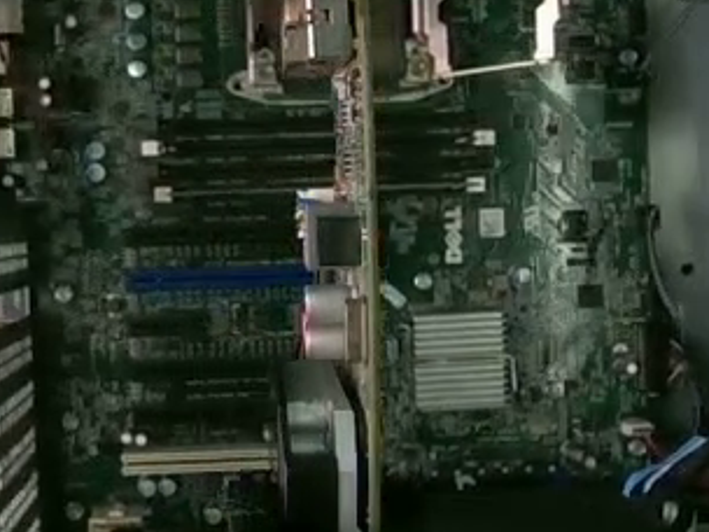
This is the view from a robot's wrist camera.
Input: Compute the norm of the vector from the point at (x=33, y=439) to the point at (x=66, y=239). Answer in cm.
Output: Around 9.1 centimetres.
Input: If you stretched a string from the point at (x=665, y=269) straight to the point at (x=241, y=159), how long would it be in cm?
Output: Around 21.1 centimetres.
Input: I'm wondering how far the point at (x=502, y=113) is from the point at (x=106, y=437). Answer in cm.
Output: Around 23.7 centimetres.
